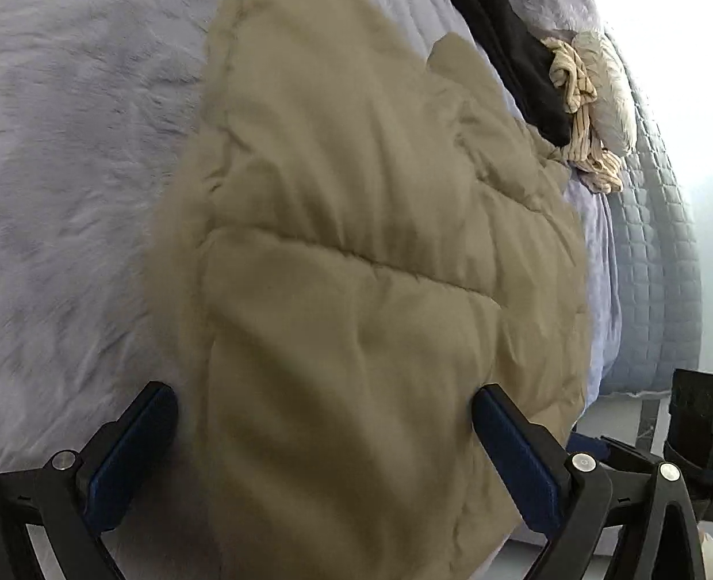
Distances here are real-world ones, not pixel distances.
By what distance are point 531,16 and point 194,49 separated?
105.5 cm

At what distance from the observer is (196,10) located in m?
0.132

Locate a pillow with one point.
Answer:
[606,91]

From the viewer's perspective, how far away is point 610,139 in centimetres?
70.5

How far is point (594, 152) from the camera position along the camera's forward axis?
78.7cm

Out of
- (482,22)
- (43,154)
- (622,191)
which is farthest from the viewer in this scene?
(622,191)

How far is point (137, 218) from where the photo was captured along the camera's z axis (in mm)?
123

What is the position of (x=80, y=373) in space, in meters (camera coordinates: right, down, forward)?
(-0.105, 0.033, 0.103)

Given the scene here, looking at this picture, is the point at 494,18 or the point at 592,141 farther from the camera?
the point at 592,141

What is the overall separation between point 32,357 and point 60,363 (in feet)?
0.040

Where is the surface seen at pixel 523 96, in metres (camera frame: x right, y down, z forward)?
(0.336, -0.371, 0.565)

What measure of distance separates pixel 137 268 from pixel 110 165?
0.148 feet

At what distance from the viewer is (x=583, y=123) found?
28.23 inches

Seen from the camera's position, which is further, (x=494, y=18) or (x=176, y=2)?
(x=494, y=18)

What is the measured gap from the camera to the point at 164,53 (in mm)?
124

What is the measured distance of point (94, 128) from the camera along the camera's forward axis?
105 millimetres

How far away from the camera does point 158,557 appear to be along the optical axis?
10.8cm
